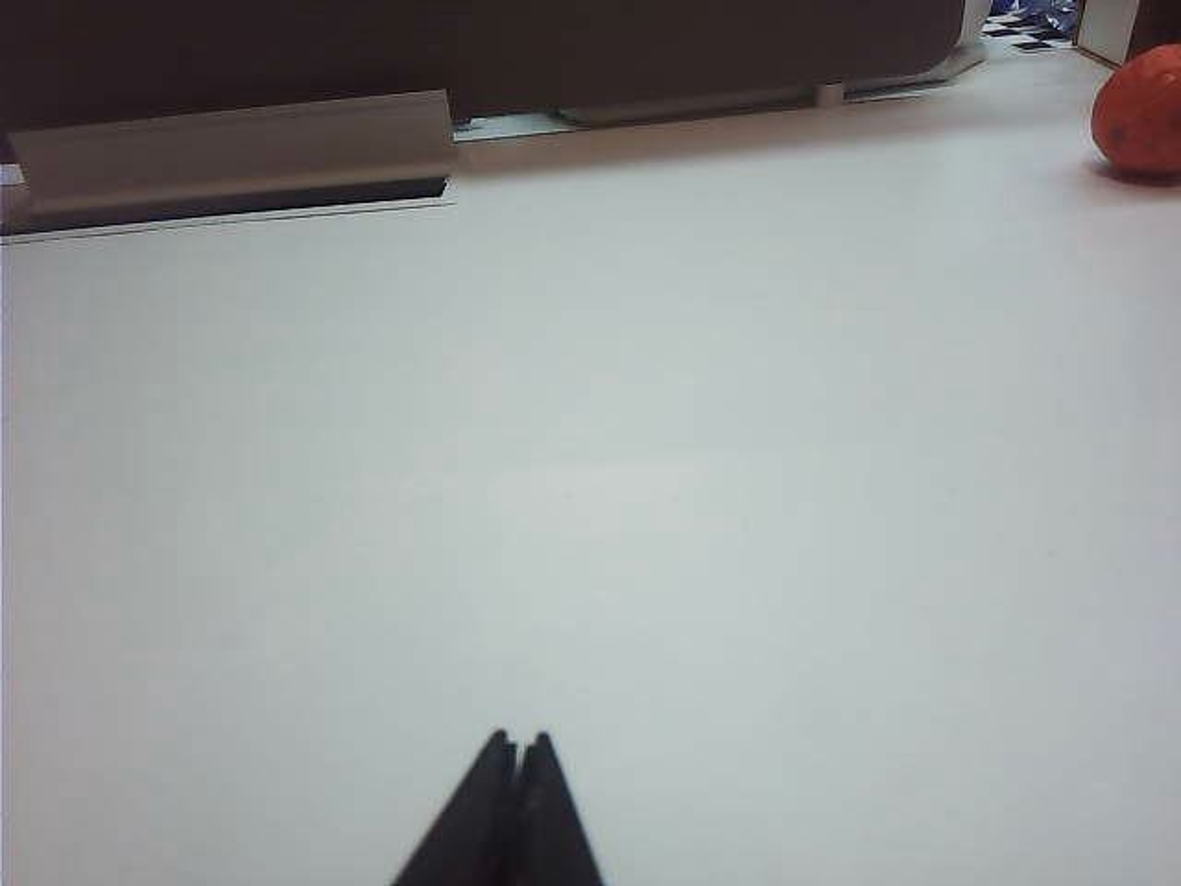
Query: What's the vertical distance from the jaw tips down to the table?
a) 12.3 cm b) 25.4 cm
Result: a
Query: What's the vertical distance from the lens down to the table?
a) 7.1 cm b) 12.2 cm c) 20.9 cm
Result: c
